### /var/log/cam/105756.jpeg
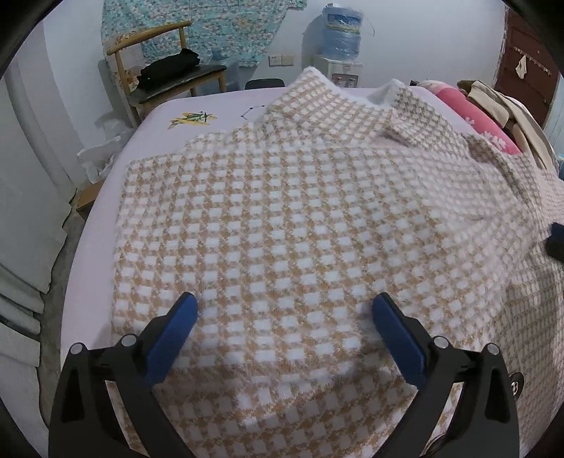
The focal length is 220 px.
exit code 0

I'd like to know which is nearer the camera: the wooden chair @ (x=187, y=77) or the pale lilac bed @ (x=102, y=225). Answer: pale lilac bed
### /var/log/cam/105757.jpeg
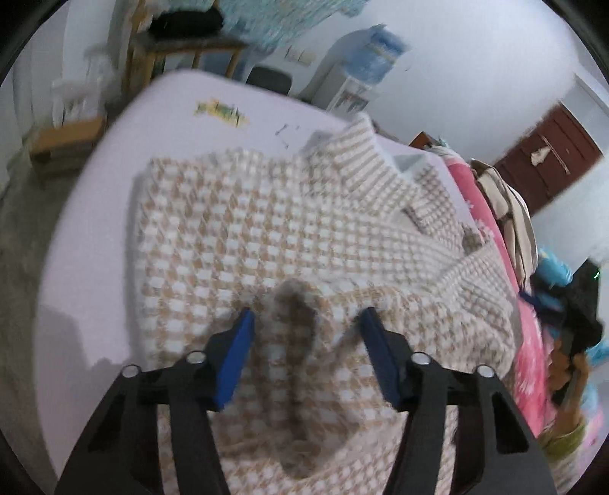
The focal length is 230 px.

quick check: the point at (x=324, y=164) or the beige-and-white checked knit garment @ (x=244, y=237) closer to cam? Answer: beige-and-white checked knit garment @ (x=244, y=237)
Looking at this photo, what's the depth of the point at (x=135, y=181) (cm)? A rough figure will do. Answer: 14
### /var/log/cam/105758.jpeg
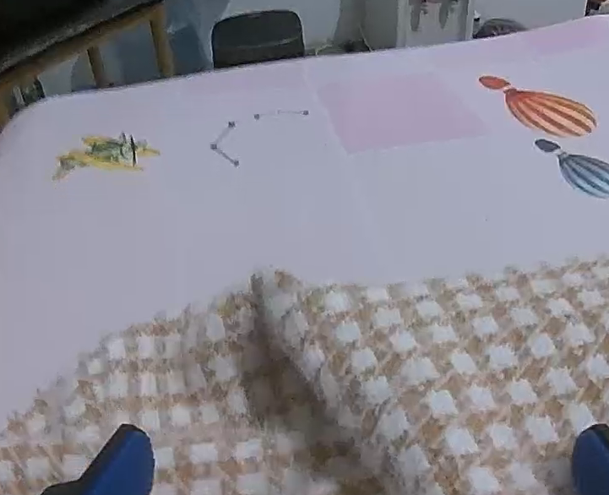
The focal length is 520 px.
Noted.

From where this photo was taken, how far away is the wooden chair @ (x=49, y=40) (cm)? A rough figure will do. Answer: 73
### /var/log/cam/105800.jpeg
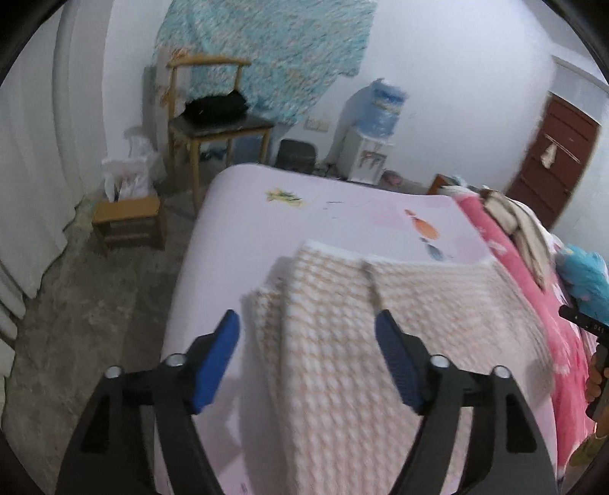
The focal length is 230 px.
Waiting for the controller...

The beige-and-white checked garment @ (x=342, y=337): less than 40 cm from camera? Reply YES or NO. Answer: YES
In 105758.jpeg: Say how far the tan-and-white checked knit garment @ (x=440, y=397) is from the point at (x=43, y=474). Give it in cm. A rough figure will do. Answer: 11
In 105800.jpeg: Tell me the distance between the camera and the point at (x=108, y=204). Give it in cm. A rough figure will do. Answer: 67
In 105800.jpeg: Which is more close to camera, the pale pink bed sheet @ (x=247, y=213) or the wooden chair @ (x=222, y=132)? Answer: pale pink bed sheet
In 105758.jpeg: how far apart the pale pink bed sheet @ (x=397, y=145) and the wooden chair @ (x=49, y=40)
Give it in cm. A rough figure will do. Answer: 71
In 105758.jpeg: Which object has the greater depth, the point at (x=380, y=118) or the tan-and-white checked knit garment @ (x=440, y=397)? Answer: point at (x=380, y=118)
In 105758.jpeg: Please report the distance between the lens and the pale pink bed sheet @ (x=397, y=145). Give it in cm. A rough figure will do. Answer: 29
